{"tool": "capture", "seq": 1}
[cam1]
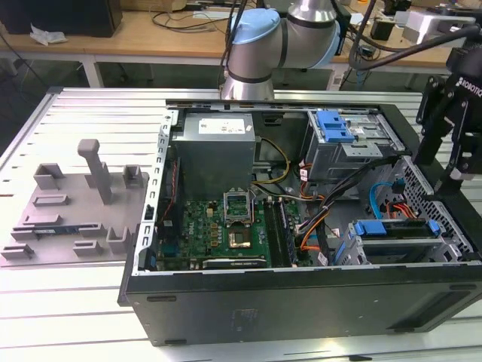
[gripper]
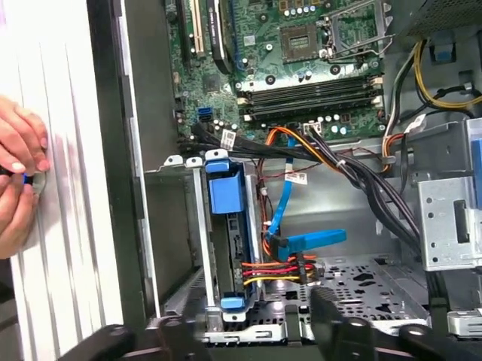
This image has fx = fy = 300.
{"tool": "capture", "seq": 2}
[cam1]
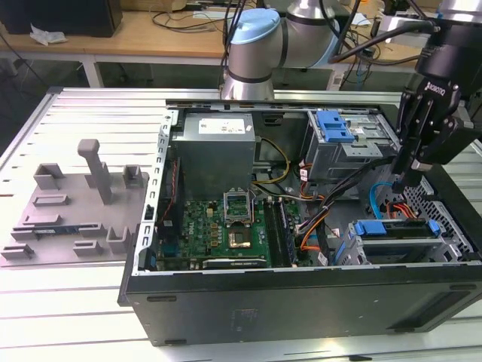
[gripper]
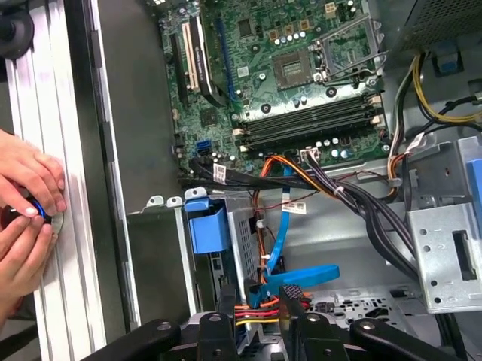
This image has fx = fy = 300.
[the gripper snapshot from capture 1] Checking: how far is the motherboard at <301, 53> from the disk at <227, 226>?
23.5 cm

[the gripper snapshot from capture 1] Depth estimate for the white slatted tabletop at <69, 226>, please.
42.5 cm

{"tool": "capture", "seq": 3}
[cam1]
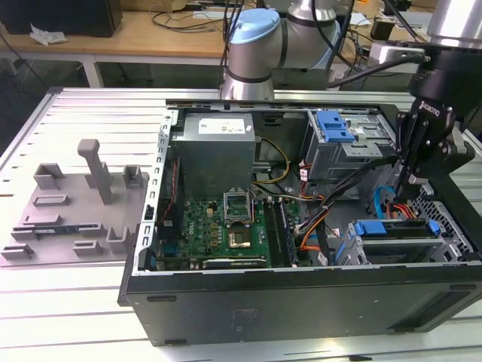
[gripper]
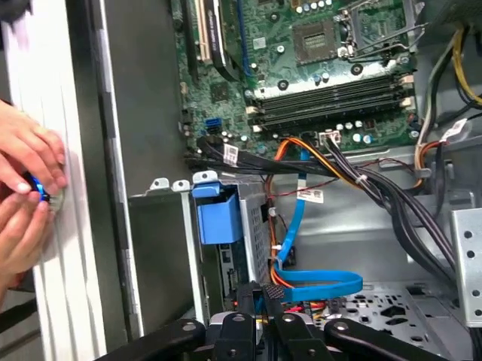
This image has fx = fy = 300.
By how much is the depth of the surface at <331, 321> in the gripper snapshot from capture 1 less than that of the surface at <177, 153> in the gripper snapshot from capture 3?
21.2 cm

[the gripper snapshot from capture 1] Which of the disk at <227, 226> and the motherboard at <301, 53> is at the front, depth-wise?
the disk

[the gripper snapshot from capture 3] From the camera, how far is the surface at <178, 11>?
35.3 cm

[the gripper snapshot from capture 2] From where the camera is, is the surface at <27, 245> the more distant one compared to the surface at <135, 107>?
yes

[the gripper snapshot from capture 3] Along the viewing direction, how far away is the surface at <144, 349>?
9.4 cm

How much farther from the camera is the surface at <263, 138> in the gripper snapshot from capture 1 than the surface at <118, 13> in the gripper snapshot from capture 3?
12.9 cm

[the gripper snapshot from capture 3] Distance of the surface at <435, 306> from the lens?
26.5 cm

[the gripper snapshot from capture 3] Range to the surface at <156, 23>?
31.2 cm

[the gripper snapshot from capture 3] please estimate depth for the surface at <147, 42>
28.4 cm

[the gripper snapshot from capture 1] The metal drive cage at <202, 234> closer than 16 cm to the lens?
no

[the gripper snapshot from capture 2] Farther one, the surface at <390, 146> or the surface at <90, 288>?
the surface at <90, 288>

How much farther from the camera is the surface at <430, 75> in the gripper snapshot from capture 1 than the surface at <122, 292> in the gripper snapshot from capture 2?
11.9 cm

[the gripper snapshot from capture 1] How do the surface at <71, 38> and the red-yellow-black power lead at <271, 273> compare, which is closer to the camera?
the red-yellow-black power lead at <271, 273>

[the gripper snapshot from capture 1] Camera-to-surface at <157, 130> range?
28.9 cm

